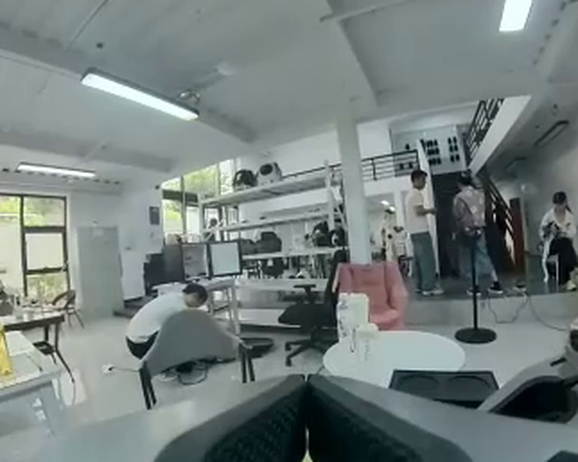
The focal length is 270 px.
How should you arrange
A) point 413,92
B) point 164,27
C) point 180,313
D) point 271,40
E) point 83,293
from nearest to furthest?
1. point 180,313
2. point 164,27
3. point 271,40
4. point 413,92
5. point 83,293

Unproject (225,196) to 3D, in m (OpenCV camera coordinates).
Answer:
(-0.867, -0.466, 3.643)

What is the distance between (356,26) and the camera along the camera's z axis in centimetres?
198.2

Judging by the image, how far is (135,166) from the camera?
4.21 meters

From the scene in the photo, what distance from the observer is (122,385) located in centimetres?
206.3

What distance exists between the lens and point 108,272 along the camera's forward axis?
5.00m

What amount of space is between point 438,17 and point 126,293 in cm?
647.0

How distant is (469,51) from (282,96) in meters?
2.13

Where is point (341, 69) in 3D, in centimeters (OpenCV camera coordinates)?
(53.8, -169.8, 258.0)

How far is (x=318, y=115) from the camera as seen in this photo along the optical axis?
3.49m

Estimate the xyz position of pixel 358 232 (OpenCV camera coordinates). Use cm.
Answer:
(85.5, 2.1, 328.9)

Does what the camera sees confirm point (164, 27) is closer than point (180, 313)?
No

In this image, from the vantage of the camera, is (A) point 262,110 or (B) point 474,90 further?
(A) point 262,110

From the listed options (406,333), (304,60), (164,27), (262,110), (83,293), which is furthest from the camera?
(83,293)

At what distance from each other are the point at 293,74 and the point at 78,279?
513.1cm

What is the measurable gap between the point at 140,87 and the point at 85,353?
3.17 m

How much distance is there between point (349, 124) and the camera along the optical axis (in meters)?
3.30

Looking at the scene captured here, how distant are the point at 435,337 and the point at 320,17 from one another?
2.15 meters

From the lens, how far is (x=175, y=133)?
3.75 meters

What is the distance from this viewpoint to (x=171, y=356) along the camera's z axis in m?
1.24

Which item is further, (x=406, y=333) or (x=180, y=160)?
(x=180, y=160)

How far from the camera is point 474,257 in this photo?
90.50 inches

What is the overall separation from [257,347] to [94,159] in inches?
146.23
